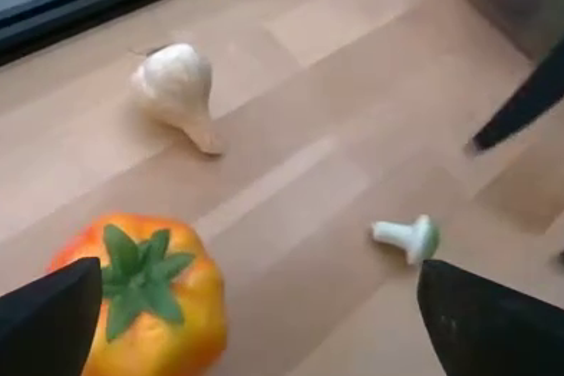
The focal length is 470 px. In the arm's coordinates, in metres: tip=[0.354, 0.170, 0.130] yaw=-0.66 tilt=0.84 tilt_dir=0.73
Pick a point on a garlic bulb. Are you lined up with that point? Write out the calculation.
Garlic bulb: pixel (172, 79)
Going straight down, the gripper lands at: (204, 342)
Offset right in the image ≈ -0.017 m
Offset up in the image ≈ 0.136 m
Image right, in the arm's axes = (cos(yaw), sin(yaw)) = (cos(-0.66), sin(-0.66)) = (0.790, -0.613)
Image up, in the arm's axes = (-sin(yaw), cos(yaw)) = (0.613, 0.790)
Move = offset right · image right + offset up · image up = -0.017 · (0.790, -0.613) + 0.136 · (0.613, 0.790) = (0.070, 0.118) m
Target = tip + move = (0.354, 0.170) + (0.070, 0.118) = (0.424, 0.288) m
Distance to move = √(0.070² + 0.118²) = 0.137 m
Lined up (within 0.02 m)? 0.137 ≥ 0.02, so no
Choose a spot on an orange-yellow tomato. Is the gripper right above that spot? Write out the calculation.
Orange-yellow tomato: pixel (165, 346)
Going straight down, the gripper lands at: (204, 342)
Offset right in the image ≈ -0.015 m
Offset up in the image ≈ -0.002 m
Image right, in the arm's axes = (cos(yaw), sin(yaw)) = (cos(-0.66), sin(-0.66)) = (0.790, -0.613)
Image up, in the arm's axes = (-sin(yaw), cos(yaw)) = (0.613, 0.790)
Move = offset right · image right + offset up · image up = -0.015 · (0.790, -0.613) + (-0.002) · (0.613, 0.790) = (-0.013, 0.008) m
Target = tip + move = (0.354, 0.170) + (-0.013, 0.008) = (0.341, 0.178) m
Distance to move = √((-0.013)² + 0.008²) = 0.015 m
Lined up (within 0.02 m)? 0.015 < 0.02, so yes
